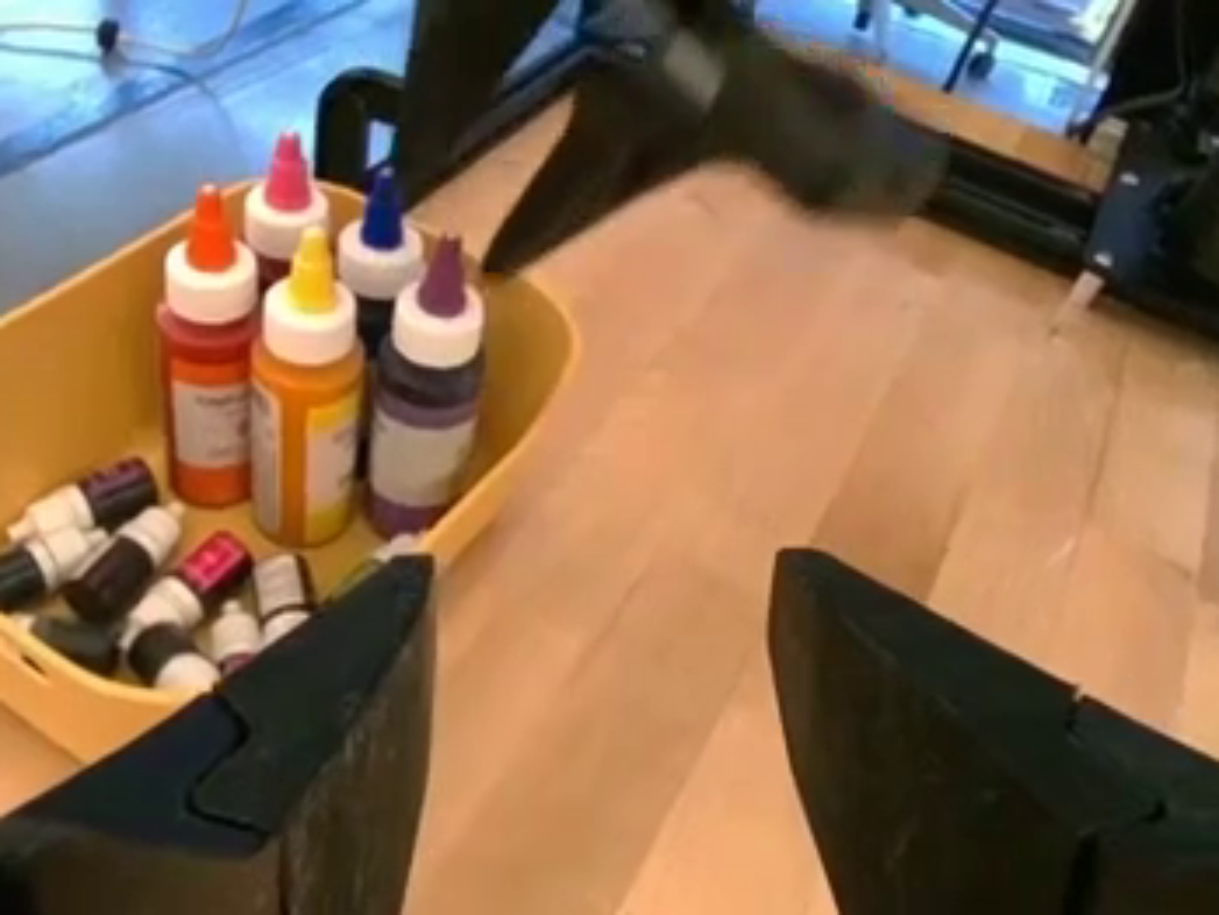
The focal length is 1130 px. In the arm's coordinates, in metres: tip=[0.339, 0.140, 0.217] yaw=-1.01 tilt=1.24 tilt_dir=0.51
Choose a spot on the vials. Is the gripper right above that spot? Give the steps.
Vials: pixel (141, 571)
Spot straight below the gripper: below the image
Offset right in the image: about -0.097 m
Offset up in the image: about 0.171 m
Image right, in the arm's axes = (cos(yaw), sin(yaw)) = (cos(-1.01), sin(-1.01)) = (0.532, -0.847)
Image up, in the arm's axes = (-sin(yaw), cos(yaw)) = (0.847, 0.532)
Move = offset right * image right + offset up * image up = -0.097 * (0.532, -0.847) + 0.171 * (0.847, 0.532) = (0.093, 0.173) m
Goal = tip + move = (0.339, 0.140) + (0.093, 0.173) = (0.432, 0.313) m
Length of the move = sqrt(0.093^2 + 0.173^2) = 0.196 m
Lined up (within 0.02 m)? 0.196 >= 0.02, so no
